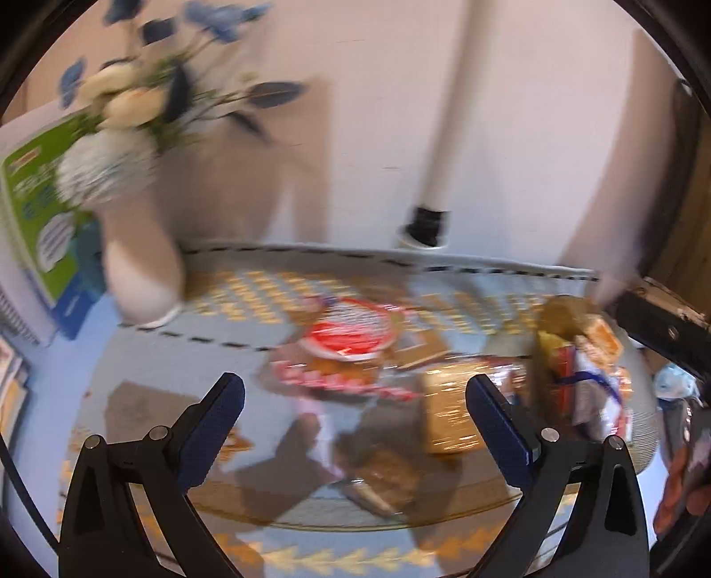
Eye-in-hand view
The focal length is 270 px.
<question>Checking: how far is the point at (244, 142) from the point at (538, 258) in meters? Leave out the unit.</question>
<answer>0.420</answer>
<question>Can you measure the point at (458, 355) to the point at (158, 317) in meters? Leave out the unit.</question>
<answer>0.331</answer>
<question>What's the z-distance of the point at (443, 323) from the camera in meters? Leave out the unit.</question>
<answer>0.294</answer>
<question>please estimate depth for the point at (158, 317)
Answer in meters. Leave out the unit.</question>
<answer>0.243</answer>
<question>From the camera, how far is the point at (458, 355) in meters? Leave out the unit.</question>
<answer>0.273</answer>
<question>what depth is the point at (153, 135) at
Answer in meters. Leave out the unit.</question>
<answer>0.143</answer>
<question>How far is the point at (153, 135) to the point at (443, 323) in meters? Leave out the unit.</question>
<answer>0.340</answer>
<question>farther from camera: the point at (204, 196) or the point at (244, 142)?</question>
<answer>point at (204, 196)</answer>
